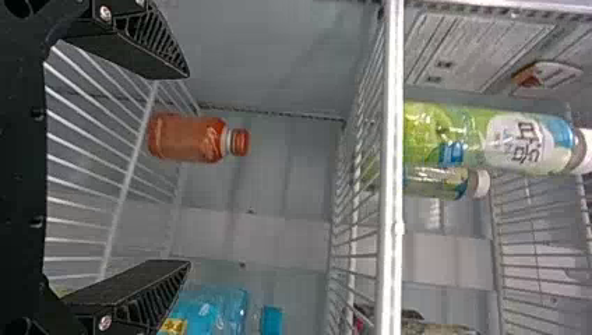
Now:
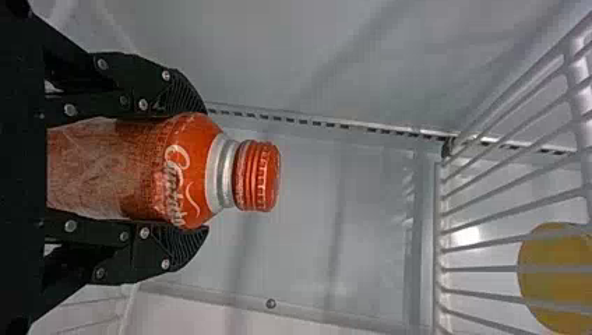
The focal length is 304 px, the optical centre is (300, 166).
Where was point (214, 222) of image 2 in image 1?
[218, 170]
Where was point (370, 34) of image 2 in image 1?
[288, 74]
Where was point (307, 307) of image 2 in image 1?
[270, 211]
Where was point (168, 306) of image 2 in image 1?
[196, 212]
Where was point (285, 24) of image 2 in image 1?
[251, 70]
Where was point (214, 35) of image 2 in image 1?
[218, 73]
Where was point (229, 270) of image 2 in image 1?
[228, 194]
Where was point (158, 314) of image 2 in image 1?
[191, 216]
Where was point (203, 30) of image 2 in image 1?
[213, 71]
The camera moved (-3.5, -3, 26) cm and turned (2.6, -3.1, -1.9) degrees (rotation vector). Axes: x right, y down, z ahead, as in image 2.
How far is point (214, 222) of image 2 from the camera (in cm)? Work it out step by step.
Match in image 1: (218, 170)
Lens distortion: small
Without the rotation = (218, 170) rotated by (-2.6, 3.1, 1.9) degrees = (235, 181)
Parallax in y = 181 − 222 = -41 px
Pixels from centre = 181 − 166 = 15 px
Depth = (focal length × move down − pixels from centre × move ahead) / parallax = (304 × (-3) − 15 × 26) / (-41) = (-912 − 390) / (-41) = -1302 / (-41) = 31.8 cm
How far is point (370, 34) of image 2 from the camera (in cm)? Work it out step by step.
Match in image 1: (288, 74)
Lens distortion: small
Without the rotation = (288, 74) rotated by (-2.6, 3.1, 1.9) degrees = (307, 89)
Parallax in x = 307 − 370 = -63 px
Pixels from centre = 307 − 300 = 7 px
Depth = (focal length × move right − pixels from centre × move ahead) / parallax = (304 × (-3.5) − 7 × 26) / (-63) = (-1064 − 182) / (-63) = -1246 / (-63) = 19.8 cm
